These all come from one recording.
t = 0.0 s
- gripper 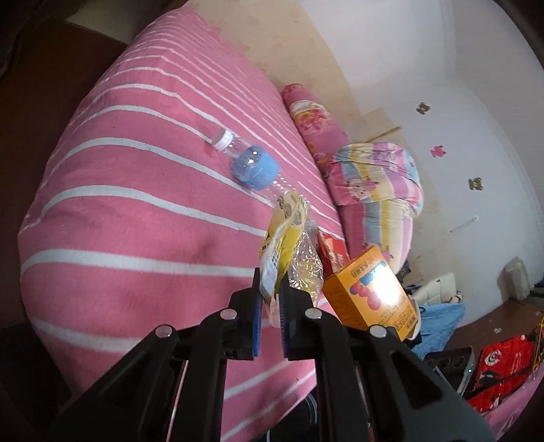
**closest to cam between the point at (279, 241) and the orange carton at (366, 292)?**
It looks like the point at (279, 241) is nearer.

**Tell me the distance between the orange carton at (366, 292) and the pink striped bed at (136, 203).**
Somewhere around 0.8 feet.

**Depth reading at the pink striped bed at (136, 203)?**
Its depth is about 0.5 feet.

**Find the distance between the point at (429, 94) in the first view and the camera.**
Roughly 5.2 feet from the viewpoint.

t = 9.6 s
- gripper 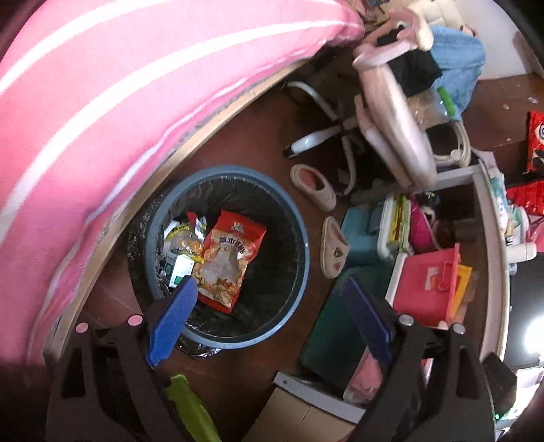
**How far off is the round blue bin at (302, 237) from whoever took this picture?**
1.2 feet or so.

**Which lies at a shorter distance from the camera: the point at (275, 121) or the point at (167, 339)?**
The point at (167, 339) is closest.

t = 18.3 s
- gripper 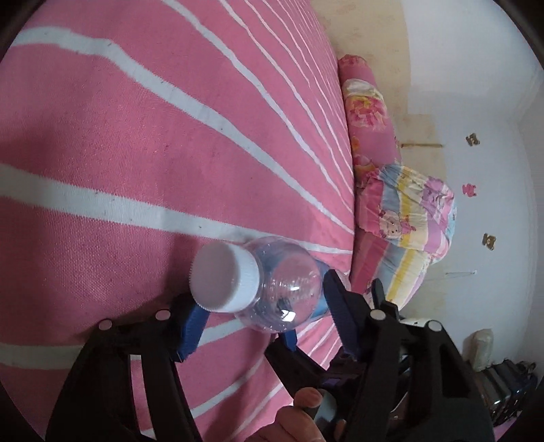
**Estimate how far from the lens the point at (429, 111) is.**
About 4.8 feet.

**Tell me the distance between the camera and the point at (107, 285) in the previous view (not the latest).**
It's about 1.3 feet away.

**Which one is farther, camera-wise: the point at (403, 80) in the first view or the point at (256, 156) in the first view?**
Looks like the point at (403, 80) in the first view.

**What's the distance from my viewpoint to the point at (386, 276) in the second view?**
2.2 feet from the camera.

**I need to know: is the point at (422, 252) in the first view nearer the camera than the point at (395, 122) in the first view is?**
yes

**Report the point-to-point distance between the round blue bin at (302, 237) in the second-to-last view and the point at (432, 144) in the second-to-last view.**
It comes to 2.9 feet.

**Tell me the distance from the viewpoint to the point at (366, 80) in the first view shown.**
I'd say 5.2 feet.

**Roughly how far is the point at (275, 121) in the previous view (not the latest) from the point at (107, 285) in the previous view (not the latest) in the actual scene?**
2.7 feet

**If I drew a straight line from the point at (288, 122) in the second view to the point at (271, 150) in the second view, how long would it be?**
It comes to 0.6 feet.

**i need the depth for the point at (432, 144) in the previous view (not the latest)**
I'd estimate 2.4 feet.

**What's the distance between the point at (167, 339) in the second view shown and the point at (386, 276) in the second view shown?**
Around 2.5 feet, point to point.

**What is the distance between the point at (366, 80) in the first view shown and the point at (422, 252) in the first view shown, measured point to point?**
Straight line: 5.7 feet.

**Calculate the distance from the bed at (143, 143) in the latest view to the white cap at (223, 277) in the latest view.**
Estimated: 0.2 feet.

